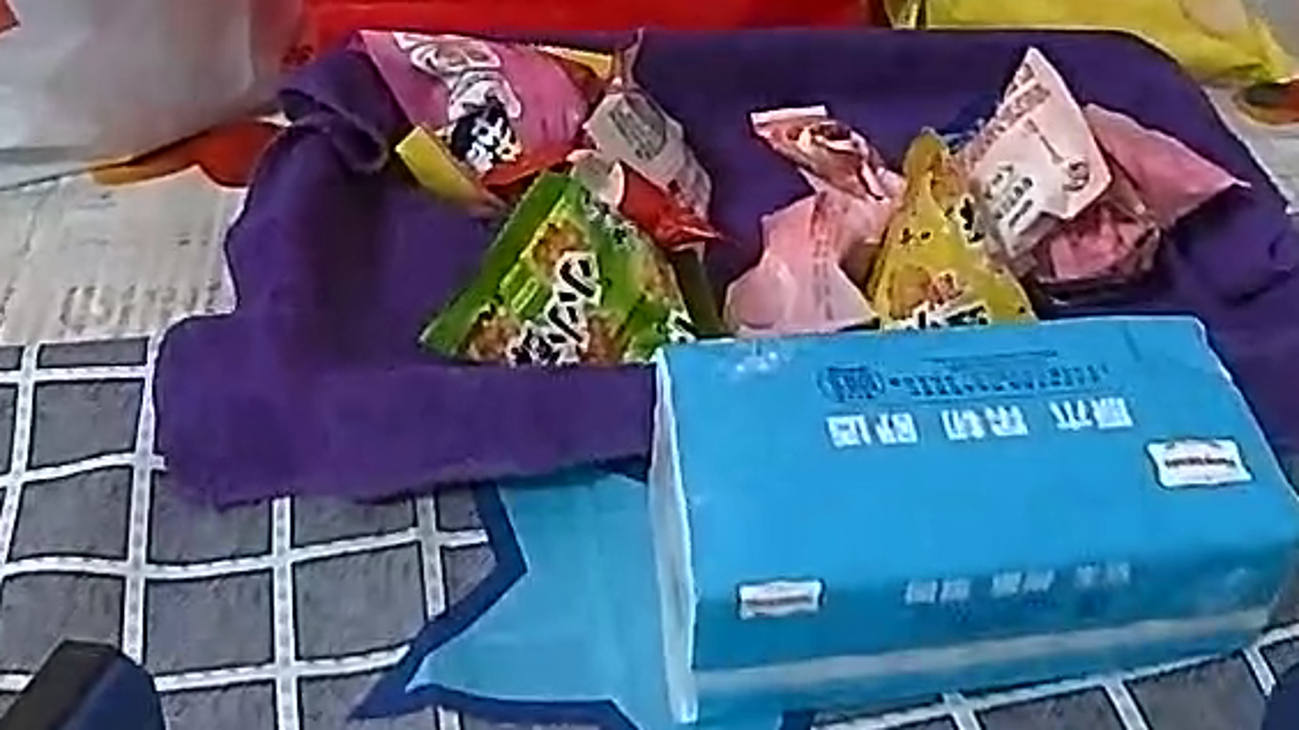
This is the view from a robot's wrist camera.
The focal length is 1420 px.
- How far off is the purple cloth from whoever took this picture (mm)? Return JSON.
- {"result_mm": 379}
- Is the blue pack small enough across to fit a 50 mm opening? Return JSON.
- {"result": false}
- How far would I have to move to get from the purple cloth @ <307, 388> to the green packet @ <565, 293> in a straight line (mm)? Return JSON.
- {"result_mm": 79}
- quick check: the green packet or the blue pack closer to cam? Return JSON.
- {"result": "blue pack"}
